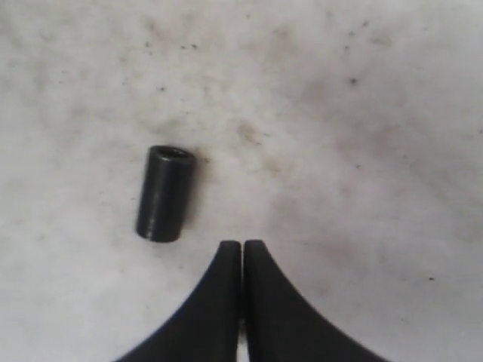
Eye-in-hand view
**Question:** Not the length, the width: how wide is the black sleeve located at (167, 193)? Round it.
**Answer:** 2 cm.

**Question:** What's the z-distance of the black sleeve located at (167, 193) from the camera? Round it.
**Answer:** 14 cm.

